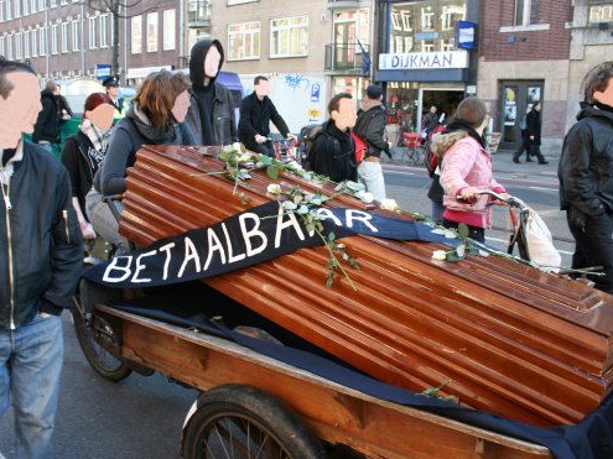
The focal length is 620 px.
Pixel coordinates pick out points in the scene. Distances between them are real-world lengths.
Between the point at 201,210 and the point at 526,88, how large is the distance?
77.2 ft

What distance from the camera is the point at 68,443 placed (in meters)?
3.41

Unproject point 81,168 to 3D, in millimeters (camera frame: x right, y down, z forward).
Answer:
(-1844, -497, 5025)

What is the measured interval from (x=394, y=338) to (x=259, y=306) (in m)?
0.67

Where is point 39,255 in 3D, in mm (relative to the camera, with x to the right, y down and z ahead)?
(-1127, 109, 2574)

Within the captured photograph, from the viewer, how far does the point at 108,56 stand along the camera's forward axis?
44164 mm

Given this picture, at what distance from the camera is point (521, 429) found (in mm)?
1853

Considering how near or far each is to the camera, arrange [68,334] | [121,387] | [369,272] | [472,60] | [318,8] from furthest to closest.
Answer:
[318,8] > [472,60] > [68,334] > [121,387] > [369,272]

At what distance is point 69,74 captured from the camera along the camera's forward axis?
161ft

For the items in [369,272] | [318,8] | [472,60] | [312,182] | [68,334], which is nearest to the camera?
[369,272]

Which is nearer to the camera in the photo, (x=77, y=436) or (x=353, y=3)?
(x=77, y=436)

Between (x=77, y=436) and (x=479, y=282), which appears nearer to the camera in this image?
(x=479, y=282)

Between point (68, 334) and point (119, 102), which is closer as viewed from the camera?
point (68, 334)

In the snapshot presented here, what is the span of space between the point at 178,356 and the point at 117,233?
1.46 meters

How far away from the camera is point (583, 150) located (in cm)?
435

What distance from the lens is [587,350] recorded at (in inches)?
83.4

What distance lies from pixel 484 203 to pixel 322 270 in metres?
2.52

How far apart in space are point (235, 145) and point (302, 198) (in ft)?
2.88

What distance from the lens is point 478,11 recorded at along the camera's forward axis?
25040 mm

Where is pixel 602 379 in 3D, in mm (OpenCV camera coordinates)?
(971, 493, 2104)

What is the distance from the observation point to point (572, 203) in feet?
14.5

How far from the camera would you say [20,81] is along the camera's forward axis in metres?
2.44

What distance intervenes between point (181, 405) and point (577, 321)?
8.43ft
